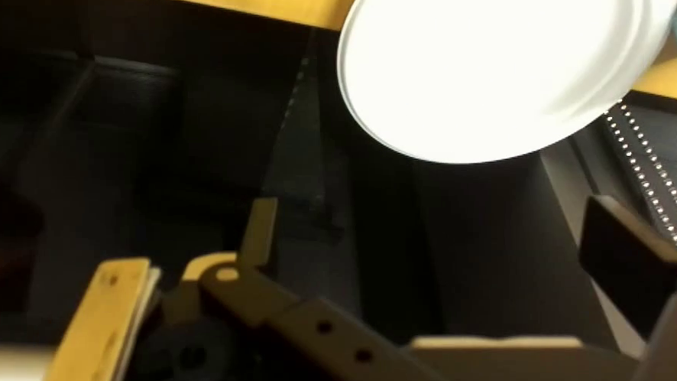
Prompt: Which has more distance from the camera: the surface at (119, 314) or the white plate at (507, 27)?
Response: The white plate at (507, 27)

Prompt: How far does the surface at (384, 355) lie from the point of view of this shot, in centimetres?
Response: 8.3 centimetres

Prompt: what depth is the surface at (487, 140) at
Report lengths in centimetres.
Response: 34.3 centimetres

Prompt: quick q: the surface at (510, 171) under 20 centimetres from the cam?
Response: Nope

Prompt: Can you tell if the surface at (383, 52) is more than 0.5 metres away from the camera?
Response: Nope

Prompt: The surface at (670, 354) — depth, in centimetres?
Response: 8.3 centimetres

